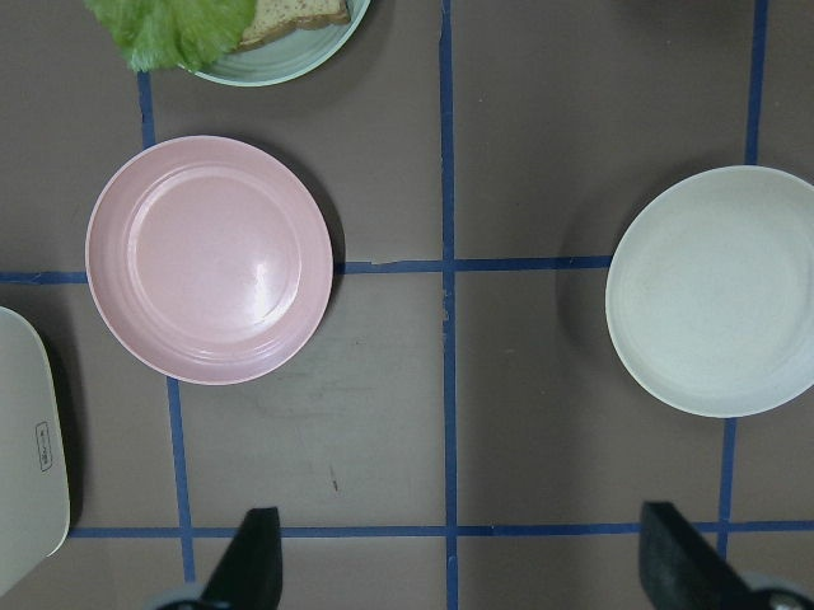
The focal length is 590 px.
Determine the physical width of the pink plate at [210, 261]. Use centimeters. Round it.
About 20 centimeters across.
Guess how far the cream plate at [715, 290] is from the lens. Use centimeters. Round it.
Maybe 48 centimeters.
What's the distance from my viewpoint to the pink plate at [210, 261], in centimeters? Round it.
49 centimeters or so.
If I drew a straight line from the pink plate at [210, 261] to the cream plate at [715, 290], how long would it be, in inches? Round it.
About 16 inches.
